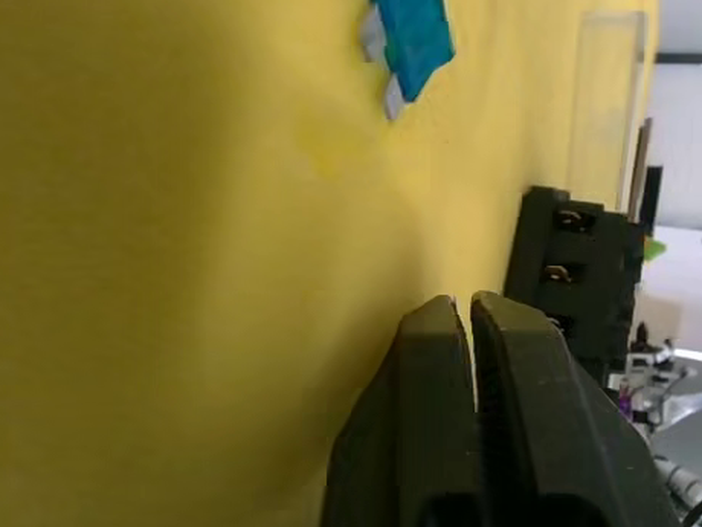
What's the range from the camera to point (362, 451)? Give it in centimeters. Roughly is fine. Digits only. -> 7
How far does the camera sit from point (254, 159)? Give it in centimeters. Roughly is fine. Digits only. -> 6
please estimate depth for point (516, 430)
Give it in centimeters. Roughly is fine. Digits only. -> 6
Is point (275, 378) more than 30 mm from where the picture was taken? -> Yes.
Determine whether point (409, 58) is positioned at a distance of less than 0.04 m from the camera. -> No.
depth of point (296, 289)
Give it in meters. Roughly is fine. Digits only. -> 0.07
